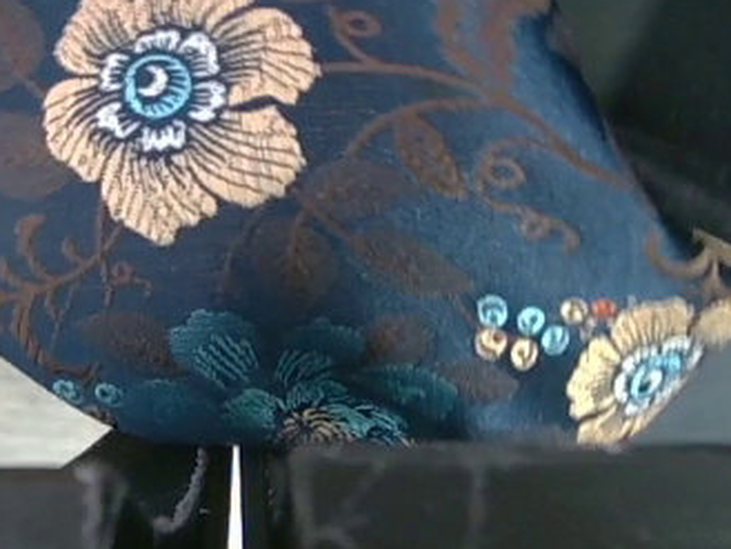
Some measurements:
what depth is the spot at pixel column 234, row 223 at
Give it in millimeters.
It's about 78 mm away.
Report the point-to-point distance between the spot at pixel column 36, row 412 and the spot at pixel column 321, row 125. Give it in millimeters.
roughly 93 mm
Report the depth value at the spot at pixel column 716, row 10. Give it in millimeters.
81 mm or so.
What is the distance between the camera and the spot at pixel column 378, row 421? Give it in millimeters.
84 mm, roughly.
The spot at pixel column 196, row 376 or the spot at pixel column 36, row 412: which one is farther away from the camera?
The spot at pixel column 36, row 412.
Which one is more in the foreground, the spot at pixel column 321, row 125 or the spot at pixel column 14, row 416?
That would be the spot at pixel column 321, row 125.
